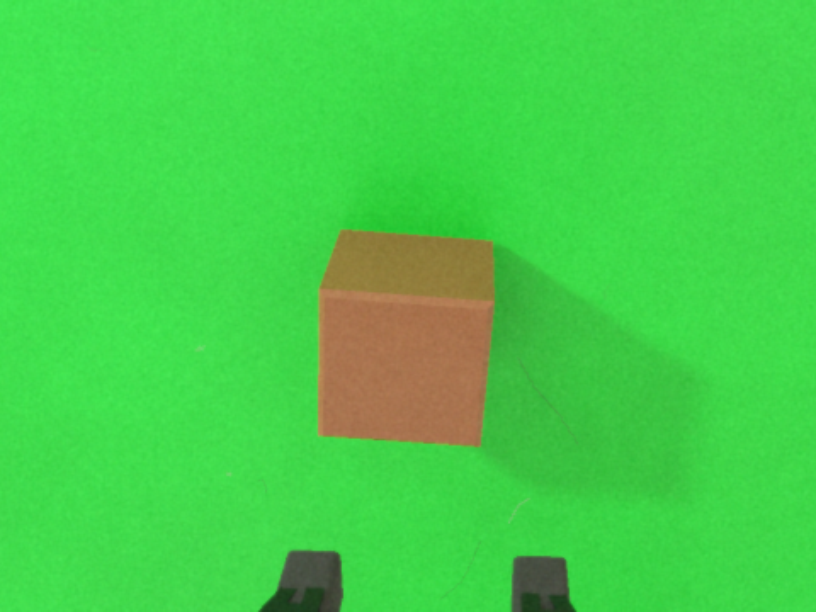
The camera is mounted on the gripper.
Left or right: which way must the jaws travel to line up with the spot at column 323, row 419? left
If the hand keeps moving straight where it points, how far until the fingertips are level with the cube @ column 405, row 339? 2.2 inches
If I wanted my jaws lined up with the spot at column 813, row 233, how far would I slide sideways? right 3.6 inches
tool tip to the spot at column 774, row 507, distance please 5.7 inches
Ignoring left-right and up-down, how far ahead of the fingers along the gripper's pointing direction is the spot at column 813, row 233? 3.8 inches
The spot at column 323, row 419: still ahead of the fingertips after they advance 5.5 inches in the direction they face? no
